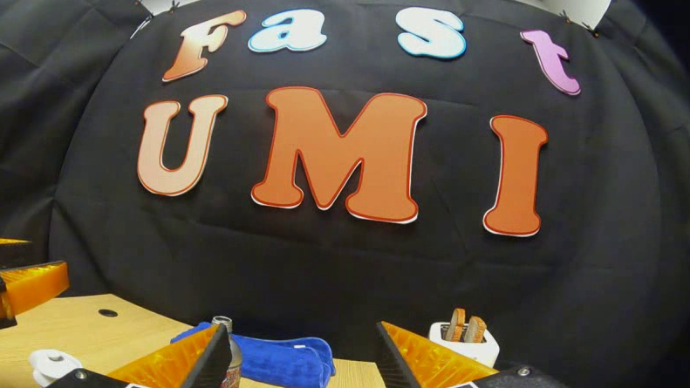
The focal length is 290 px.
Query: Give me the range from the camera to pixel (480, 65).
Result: roughly 59.3 cm
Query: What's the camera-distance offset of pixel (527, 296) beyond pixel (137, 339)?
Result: roughly 9.0 cm
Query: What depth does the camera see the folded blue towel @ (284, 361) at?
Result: roughly 45.0 cm
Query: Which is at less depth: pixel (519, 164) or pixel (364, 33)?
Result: pixel (519, 164)
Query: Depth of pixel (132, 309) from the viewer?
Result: roughly 51.1 cm
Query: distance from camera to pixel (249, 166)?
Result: roughly 57.3 cm
